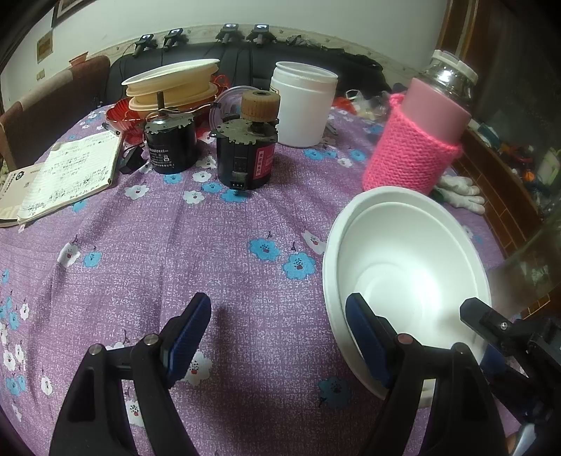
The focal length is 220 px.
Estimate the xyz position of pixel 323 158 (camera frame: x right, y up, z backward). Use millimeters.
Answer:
(57, 101, -258)

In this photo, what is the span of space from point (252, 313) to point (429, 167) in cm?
19.2

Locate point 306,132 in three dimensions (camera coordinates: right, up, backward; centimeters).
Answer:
(3.6, 13.4, -24.9)

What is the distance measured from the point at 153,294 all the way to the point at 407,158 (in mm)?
234

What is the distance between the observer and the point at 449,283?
138mm

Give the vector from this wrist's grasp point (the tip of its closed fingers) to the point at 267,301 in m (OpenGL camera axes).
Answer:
(-0.007, -0.007, -0.009)

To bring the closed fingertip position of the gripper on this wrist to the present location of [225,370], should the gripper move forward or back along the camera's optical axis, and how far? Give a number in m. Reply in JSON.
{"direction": "back", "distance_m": 0.021}

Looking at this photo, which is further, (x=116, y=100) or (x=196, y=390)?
(x=116, y=100)

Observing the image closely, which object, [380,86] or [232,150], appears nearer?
[232,150]

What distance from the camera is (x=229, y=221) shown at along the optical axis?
17.5cm

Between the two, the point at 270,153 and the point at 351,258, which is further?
the point at 270,153

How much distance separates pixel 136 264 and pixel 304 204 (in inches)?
6.05

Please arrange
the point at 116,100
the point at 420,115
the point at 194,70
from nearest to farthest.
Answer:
1. the point at 420,115
2. the point at 194,70
3. the point at 116,100

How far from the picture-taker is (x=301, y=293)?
14.4cm

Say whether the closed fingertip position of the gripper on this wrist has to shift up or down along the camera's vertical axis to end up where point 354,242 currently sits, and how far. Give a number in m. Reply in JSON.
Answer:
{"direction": "up", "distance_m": 0.032}

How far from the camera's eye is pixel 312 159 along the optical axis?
0.831ft

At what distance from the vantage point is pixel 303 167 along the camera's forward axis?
0.233 metres

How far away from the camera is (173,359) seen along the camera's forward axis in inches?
2.47

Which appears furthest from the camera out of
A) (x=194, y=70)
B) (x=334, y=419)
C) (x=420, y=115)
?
(x=194, y=70)

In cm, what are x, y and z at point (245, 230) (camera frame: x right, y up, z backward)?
(-2.6, 0.6, -17.1)

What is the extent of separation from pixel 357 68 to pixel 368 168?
3.760 ft

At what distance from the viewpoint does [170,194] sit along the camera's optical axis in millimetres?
186

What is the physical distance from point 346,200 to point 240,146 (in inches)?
4.62

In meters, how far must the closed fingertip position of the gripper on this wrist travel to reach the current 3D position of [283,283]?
0.018

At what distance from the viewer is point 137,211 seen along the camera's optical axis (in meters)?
0.170

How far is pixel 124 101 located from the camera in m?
0.245

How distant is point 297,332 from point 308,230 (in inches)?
3.39
